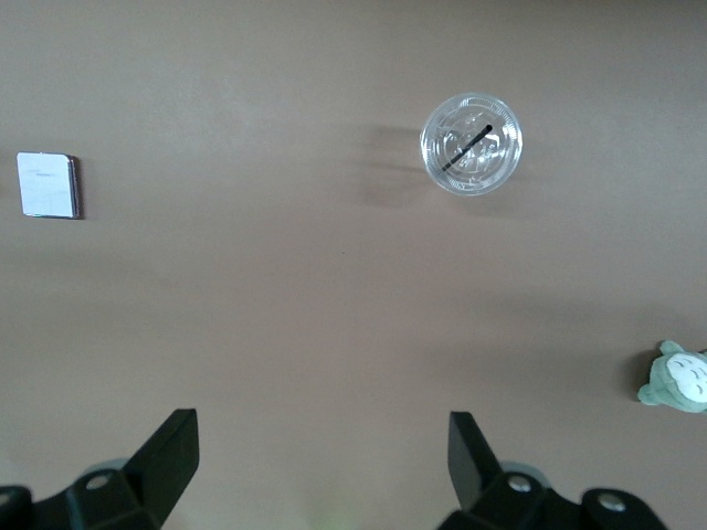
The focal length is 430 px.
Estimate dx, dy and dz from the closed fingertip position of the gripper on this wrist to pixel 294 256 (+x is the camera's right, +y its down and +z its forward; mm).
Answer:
(-76, -74, 435)

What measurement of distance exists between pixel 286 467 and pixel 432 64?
0.619 m

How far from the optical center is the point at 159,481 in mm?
120

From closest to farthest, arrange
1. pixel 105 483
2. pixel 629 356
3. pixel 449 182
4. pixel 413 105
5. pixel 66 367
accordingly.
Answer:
1. pixel 105 483
2. pixel 449 182
3. pixel 413 105
4. pixel 629 356
5. pixel 66 367

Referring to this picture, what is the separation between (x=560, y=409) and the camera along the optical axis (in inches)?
24.39

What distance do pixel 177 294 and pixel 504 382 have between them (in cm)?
49.2

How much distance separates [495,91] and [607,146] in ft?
0.528

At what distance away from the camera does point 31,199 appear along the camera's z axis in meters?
0.595

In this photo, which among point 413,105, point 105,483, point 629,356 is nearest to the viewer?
point 105,483

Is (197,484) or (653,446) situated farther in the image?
(197,484)

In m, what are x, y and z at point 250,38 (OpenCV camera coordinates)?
(-0.136, -0.294, 0.544)

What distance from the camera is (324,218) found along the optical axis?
1.922 feet

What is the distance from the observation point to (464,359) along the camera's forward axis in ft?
2.013

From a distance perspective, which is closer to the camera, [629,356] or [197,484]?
[629,356]

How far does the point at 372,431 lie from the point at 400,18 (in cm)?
57.1

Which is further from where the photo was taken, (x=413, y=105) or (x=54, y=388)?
(x=54, y=388)

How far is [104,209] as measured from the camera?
23.69 inches

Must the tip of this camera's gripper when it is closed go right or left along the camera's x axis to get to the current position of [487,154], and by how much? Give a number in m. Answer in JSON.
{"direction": "right", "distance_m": 0.141}

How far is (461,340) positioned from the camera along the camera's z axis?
60.8cm

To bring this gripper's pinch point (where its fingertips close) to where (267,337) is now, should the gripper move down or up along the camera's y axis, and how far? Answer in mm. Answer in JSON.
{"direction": "down", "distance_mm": 43}

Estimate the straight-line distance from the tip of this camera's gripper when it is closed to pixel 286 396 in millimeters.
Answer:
506

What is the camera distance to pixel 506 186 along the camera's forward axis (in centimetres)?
56.2

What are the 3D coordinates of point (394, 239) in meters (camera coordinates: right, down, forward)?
(0.053, -0.038, 0.586)

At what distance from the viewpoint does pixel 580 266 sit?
1.895ft

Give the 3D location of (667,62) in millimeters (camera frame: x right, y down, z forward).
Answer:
(384, -252, 522)

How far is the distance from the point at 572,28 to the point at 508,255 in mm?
291

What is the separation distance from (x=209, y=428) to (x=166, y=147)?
1.391 feet
